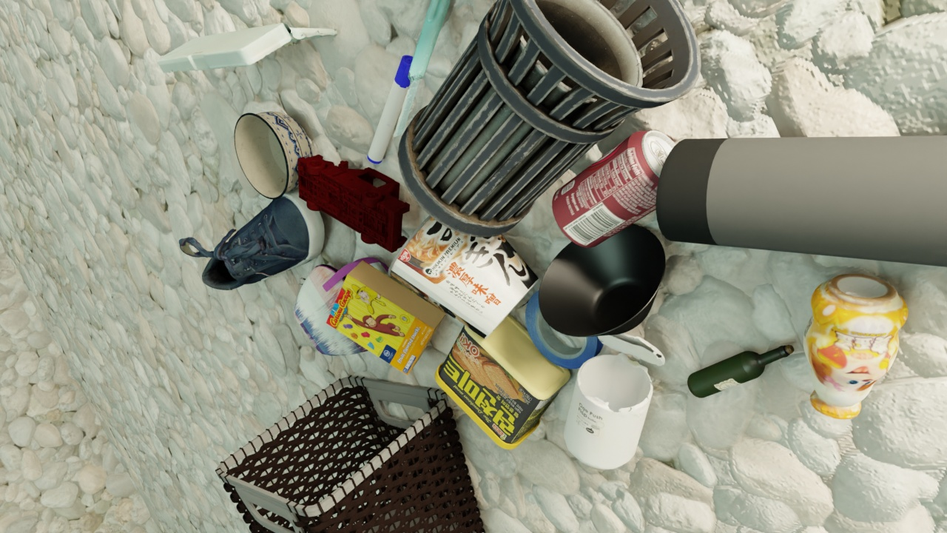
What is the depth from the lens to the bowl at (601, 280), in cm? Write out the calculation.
Edges: (540, 281), (661, 281)
Actual span across the line of sight ≈ 11.2 cm
Apparent span = 661 - 540 = 121 px
Focal length ≈ 680 px
Depth = focal length * actual span / apparent span = 680 * 11.2 / 121 = 62.9 cm
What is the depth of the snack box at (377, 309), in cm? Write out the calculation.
Edges: (328, 280), (426, 346)
Actual span across the line of sight ≈ 15.0 cm
Apparent span = sqrt((426 - 328)^2 + (346 - 280)^2) = 118 px
Depth = focal length * actual span / apparent span = 680 * 15.0 / 118 = 86.4 cm
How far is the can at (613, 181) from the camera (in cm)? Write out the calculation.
Edges: (559, 228), (675, 143)
Actual span across the line of sight ≈ 12.5 cm
Apparent span = sqrt((675 - 559)^2 + (228 - 143)^2) = 144 px
Depth = focal length * actual span / apparent span = 680 * 12.5 / 144 = 59.0 cm
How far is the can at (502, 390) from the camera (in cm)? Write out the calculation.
Edges: (458, 335), (542, 416)
Actual span across the line of sight ≈ 13.4 cm
Apparent span = sqrt((542 - 458)^2 + (416 - 335)^2) = 117 px
Depth = focal length * actual span / apparent span = 680 * 13.4 / 117 = 77.9 cm
